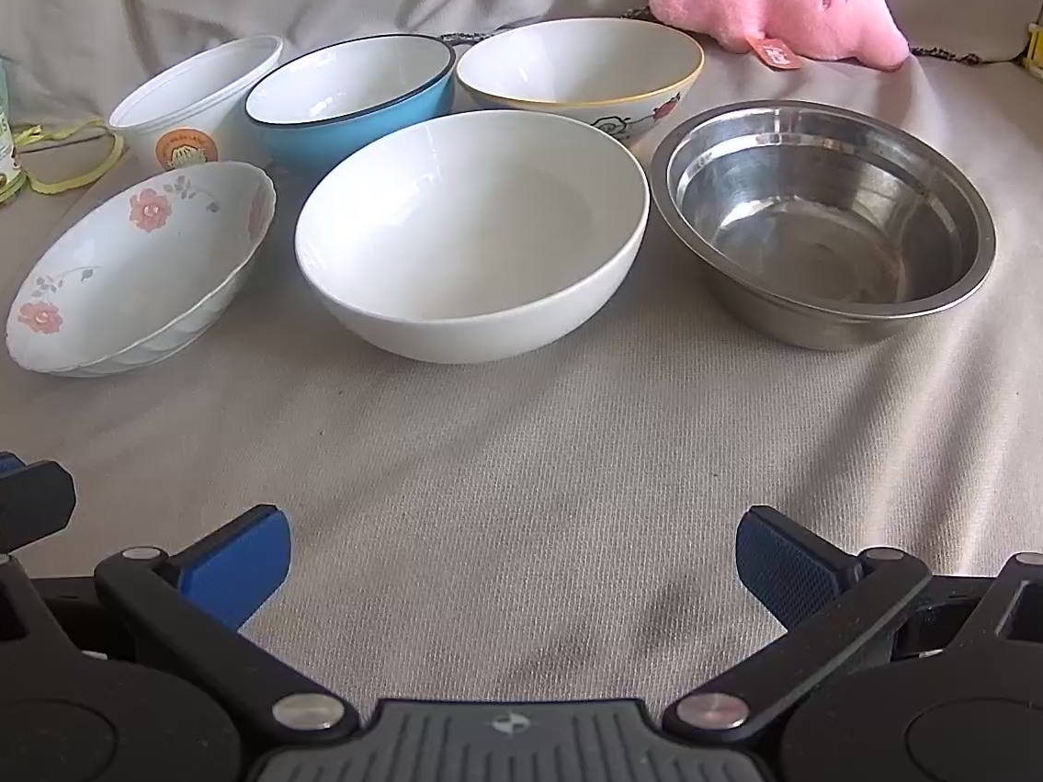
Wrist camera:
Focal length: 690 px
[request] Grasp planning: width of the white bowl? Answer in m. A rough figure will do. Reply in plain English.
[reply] The real-world width of the white bowl is close to 0.16 m.
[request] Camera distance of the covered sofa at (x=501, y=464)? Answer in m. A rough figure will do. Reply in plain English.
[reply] The image puts the covered sofa at a depth of 0.28 m.
